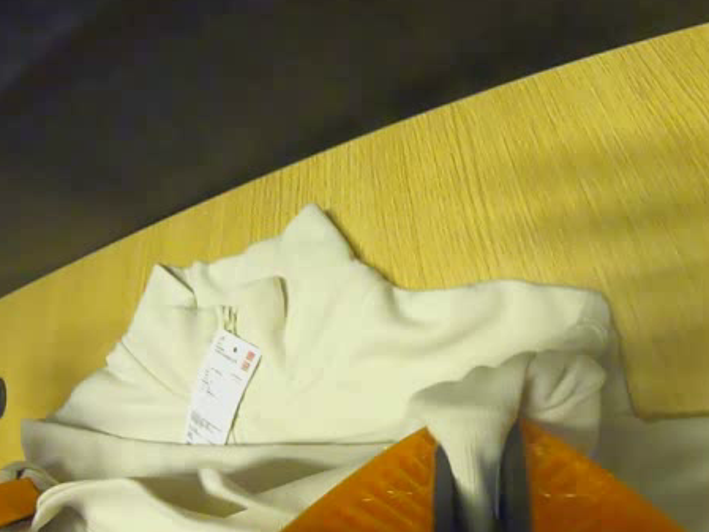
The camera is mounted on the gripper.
the spot at [93, 340] depth estimate = 37 cm
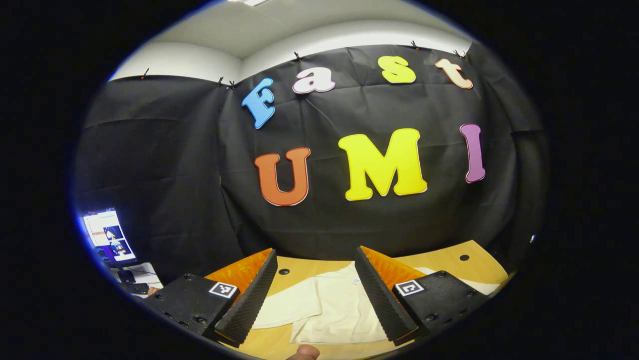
the spot at [198, 199] depth estimate = 74 cm
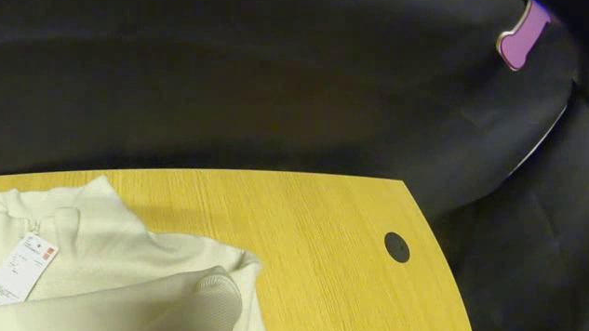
the spot at [153, 69] depth estimate = 27 cm
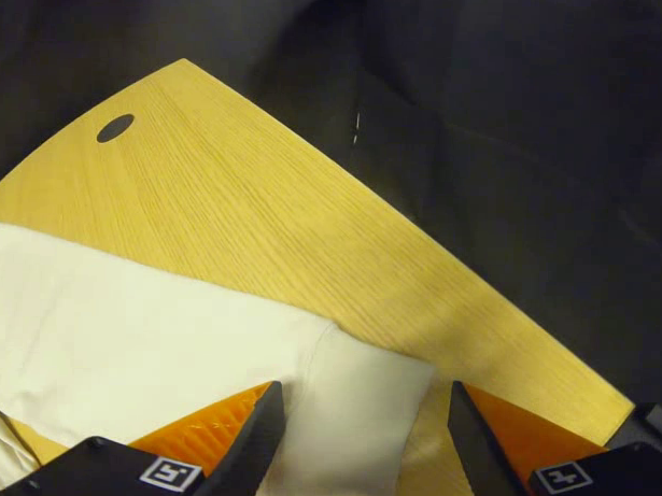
the long cream sleeve at pixel [109, 348] depth estimate = 19 cm
